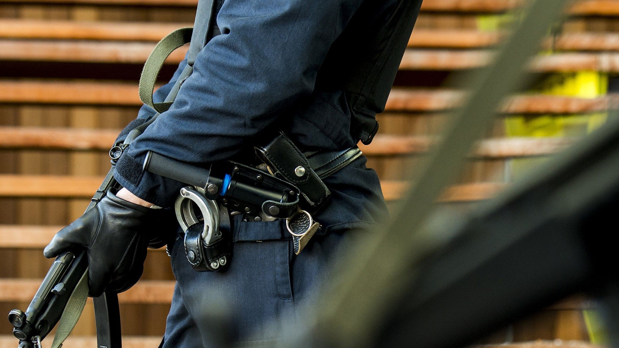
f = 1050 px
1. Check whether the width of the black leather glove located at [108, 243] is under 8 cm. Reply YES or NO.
NO
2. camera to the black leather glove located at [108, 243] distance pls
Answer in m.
Somewhere near 1.630 m.
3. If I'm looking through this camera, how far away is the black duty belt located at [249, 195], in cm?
It's roughly 157.8 cm from the lens.
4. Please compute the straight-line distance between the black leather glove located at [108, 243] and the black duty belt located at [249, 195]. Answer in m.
Roughly 0.240 m in a straight line.
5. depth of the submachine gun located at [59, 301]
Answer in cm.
The submachine gun located at [59, 301] sits about 167.1 cm away.
